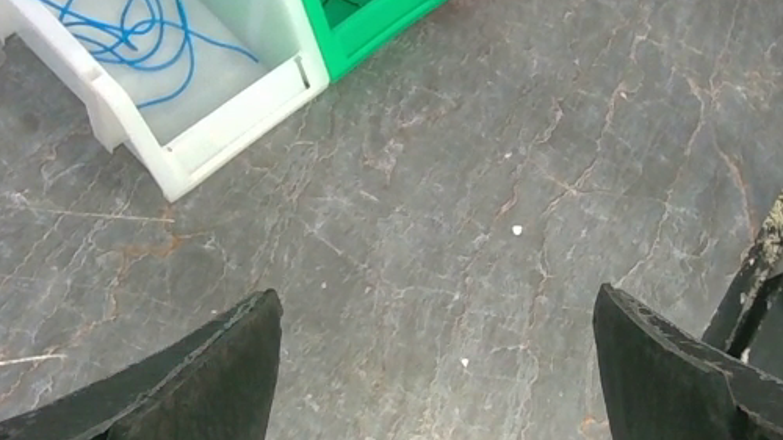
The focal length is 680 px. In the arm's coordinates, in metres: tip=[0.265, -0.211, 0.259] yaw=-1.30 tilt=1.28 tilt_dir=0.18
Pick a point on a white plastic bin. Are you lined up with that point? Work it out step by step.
White plastic bin: at (241, 127)
Spot straight below the gripper: (308, 422)
Offset right in the image ≈ -0.052 m
Offset up in the image ≈ 0.152 m
Image right, in the arm's axes = (cos(yaw), sin(yaw)) = (cos(-1.30), sin(-1.30)) = (0.267, -0.964)
Image up, in the arm's axes = (-sin(yaw), cos(yaw)) = (0.964, 0.267)
Move = offset right · image right + offset up · image up = -0.052 · (0.267, -0.964) + 0.152 · (0.964, 0.267) = (0.133, 0.091) m
Target = tip + move = (0.265, -0.211) + (0.133, 0.091) = (0.398, -0.120) m
Distance to move = √(0.133² + 0.091²) = 0.161 m
Lined up (within 0.02 m)? 0.161 ≥ 0.02, so no
